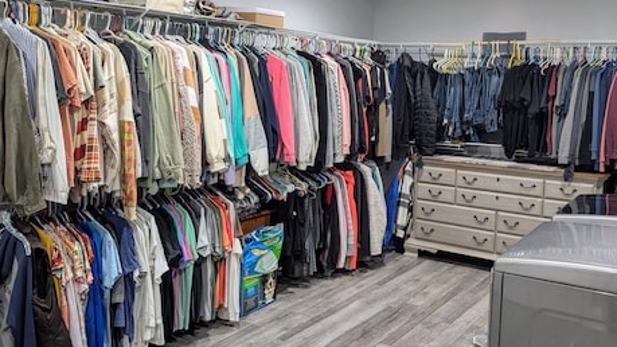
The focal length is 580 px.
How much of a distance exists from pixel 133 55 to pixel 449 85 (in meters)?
2.97

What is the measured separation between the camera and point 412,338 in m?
3.51

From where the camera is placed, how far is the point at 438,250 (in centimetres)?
510

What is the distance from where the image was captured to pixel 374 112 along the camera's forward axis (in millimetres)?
4687

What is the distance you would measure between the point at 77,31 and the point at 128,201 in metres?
0.84

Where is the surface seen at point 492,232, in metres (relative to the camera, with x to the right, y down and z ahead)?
(1.50, 0.48, 4.73)

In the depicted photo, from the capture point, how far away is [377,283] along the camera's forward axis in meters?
4.45

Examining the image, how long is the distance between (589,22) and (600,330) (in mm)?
4071

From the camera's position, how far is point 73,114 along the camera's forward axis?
104 inches

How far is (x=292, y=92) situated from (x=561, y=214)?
2139mm

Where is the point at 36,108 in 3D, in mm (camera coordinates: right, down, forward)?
(-1135, -273, 2470)

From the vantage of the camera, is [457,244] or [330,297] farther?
[457,244]

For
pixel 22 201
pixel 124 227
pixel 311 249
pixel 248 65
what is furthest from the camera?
pixel 311 249

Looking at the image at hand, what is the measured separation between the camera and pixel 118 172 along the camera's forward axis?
111 inches

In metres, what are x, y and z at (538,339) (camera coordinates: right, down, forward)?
(0.61, 0.44, 1.53)

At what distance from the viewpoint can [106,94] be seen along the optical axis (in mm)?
2724

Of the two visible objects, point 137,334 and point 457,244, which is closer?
point 137,334

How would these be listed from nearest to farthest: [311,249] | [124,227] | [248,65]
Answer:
[124,227], [248,65], [311,249]

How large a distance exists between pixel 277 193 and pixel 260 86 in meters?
0.75

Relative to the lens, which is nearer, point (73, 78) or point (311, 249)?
point (73, 78)

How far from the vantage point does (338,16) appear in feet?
17.7

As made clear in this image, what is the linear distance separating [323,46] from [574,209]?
110 inches

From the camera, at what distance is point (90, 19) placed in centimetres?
315
